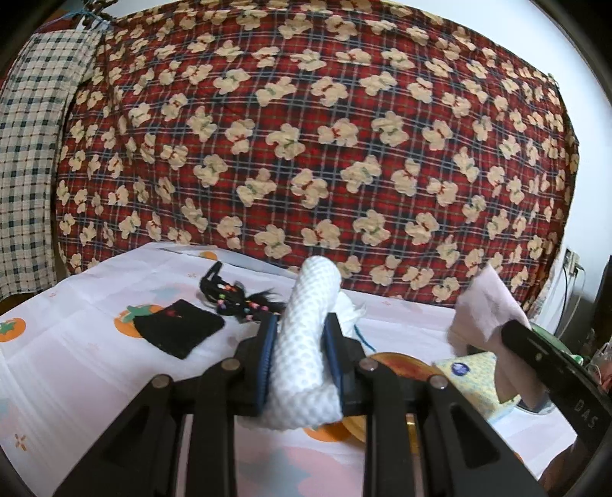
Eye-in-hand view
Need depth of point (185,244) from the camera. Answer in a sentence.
That's 532 mm.
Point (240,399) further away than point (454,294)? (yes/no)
No.
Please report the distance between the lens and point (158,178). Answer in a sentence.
It's 456 mm away.
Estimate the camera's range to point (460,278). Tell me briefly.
483 mm.
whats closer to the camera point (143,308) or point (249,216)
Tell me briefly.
Should be point (143,308).
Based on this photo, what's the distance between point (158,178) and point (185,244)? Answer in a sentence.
My estimate is 180 mm.
